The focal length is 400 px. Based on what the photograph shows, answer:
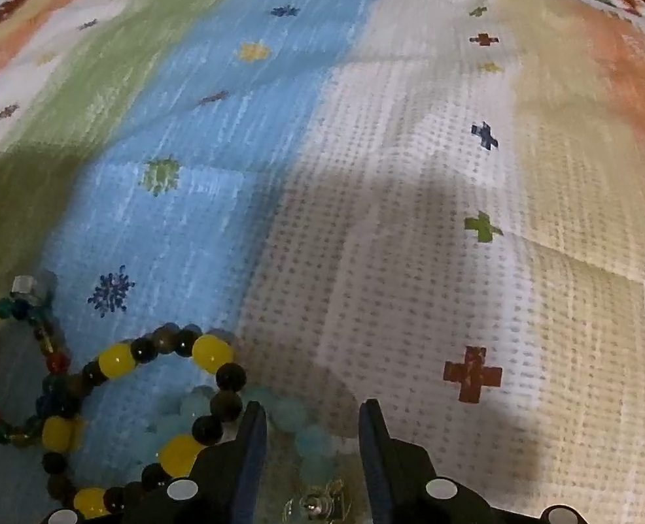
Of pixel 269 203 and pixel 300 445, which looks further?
pixel 269 203

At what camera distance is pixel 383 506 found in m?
0.07

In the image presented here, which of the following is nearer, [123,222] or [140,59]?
[123,222]

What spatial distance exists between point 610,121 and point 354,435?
249mm

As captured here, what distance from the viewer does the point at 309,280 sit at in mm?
145

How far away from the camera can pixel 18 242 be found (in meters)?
0.16

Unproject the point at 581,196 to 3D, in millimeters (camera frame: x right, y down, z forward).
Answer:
(125, -36, 165)

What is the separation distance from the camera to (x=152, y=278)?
0.488 ft

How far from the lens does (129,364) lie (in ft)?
0.43

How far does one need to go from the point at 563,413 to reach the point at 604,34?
1.249 feet

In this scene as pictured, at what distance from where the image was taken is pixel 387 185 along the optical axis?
16.4 centimetres

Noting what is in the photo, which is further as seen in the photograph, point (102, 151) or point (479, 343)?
point (102, 151)

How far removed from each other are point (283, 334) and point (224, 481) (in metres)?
0.07

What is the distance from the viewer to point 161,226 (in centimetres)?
16.1

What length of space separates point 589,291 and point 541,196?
4.9 cm

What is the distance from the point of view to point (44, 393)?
0.12 metres

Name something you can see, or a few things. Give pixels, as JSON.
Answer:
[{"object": "pale blue bracelet", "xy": [301, 422]}]

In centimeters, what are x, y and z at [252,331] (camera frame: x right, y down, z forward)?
(-2.4, 2.4, 13.6)
